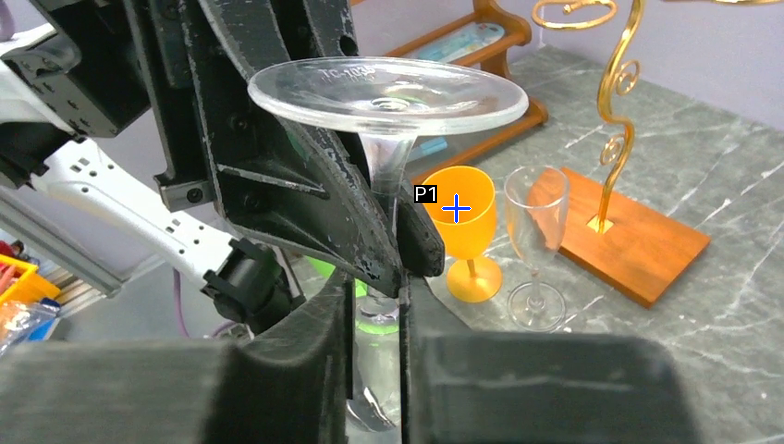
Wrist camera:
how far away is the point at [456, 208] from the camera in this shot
47.4 cm
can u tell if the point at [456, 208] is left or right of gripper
right
